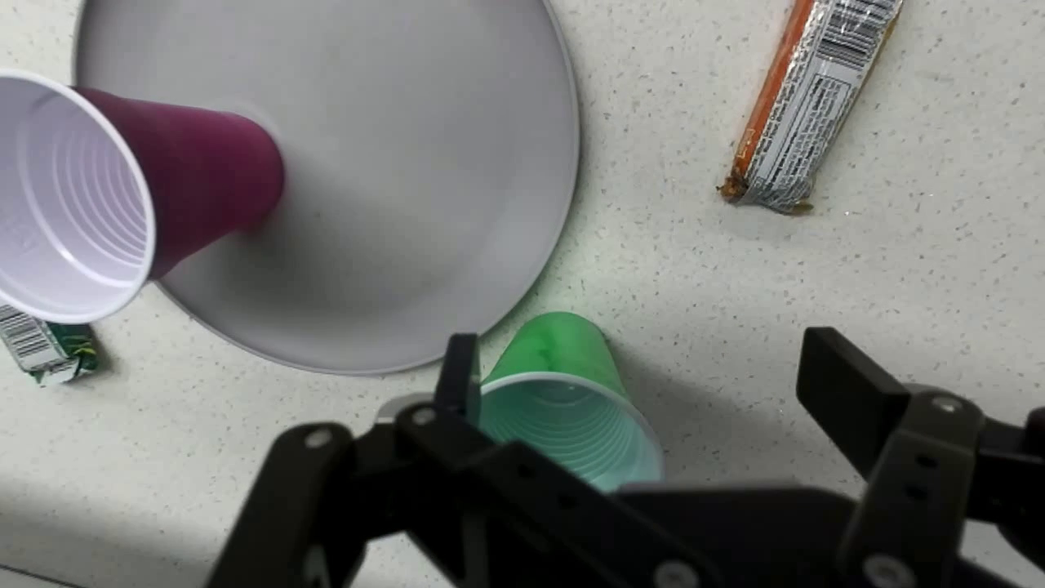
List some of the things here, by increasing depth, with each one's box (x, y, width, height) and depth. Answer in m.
1. orange snack bar: [718, 0, 184, 213], 0.263 m
2. purple plastic cup: [0, 70, 284, 253], 0.281 m
3. gray plate: [75, 0, 504, 374], 0.315 m
4. green plastic cup: [479, 312, 185, 180], 0.345 m

